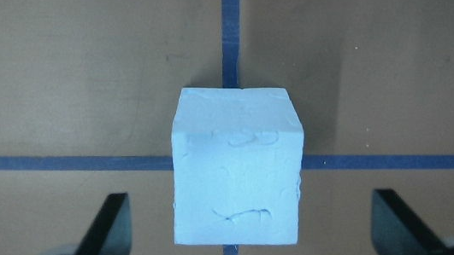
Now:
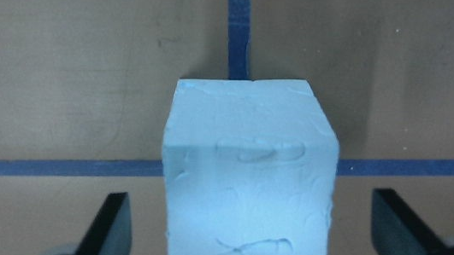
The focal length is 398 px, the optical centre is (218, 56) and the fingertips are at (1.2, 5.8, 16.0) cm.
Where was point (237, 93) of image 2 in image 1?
[229, 98]
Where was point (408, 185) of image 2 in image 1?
[373, 177]
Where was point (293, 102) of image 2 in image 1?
[273, 104]
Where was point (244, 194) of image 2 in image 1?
[233, 171]
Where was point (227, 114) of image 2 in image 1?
[221, 112]
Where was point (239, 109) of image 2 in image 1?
[230, 109]
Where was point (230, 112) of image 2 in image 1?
[223, 110]
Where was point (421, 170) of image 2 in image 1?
[382, 165]
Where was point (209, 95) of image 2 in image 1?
[206, 99]
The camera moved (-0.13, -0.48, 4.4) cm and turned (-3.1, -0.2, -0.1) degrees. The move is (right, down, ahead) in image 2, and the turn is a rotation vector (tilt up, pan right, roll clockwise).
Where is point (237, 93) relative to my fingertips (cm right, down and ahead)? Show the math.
Match in image 1: (229, 98)
Lens distortion: small
With the camera's turn undone = (229, 98) rotated by (3.1, 0.2, 0.1) degrees = (230, 76)
Shift in y = 76 − 93 = -17 px
Pixels from centre = 76 − 56 = 20 px
Depth = (focal length × move down − pixels from centre × move ahead) / shift = (398 × (-0.48) − 20 × 4.4) / (-17) = (-191.04 − 88) / (-17) = -279.04 / (-17) = 16.4 cm
Right of the camera = (x − centre x) × depth / focal length = (237 − 218) × 16.4 / 398 = 0.8 cm
Down from the camera = (y − centre y) × depth / focal length = (93 − 56) × 16.4 / 398 = 1.5 cm
From the fingertips = (right, down, depth) − fingertips = (0.8, 1.5, 16.4) − (1.2, 5.8, 16.0) = (-0.4, -4.3, 0.4) cm
Between the fingers? no
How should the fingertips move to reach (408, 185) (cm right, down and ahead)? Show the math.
Match in image 1: (373, 177)
Lens distortion: small
With the camera's turn undone = (373, 177) rotated by (3.1, 0.2, 0.1) degrees = (372, 154)
Shift in x = 372 − 408 = -36 px
Pixels from centre = 372 − 218 = 154 px
Depth = (focal length × move right − pixels from centre × move ahead) / shift = (398 × (-0.13) − 154 × 4.4) / (-36) = (-51.74 − 677.6) / (-36) = -729.34 / (-36) = 20.3 cm
Right of the camera = (x − centre x) × depth / focal length = (408 − 218) × 20.3 / 398 = 9.7 cm
Down from the camera = (y − centre y) × depth / focal length = (185 − 56) × 20.3 / 398 = 6.6 cm
From the fingertips = (right, down, depth) − fingertips = (9.7, 6.6, 20.3) − (1.2, 5.8, 16.0) = (8.5, 0.8, 4.3) cm
Between the fingers? no
